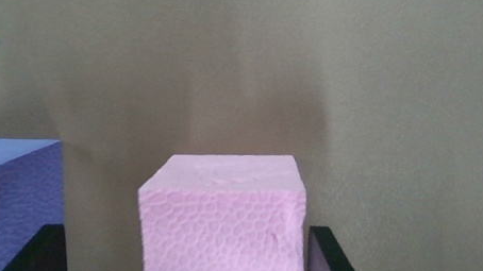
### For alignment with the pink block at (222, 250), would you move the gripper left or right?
right

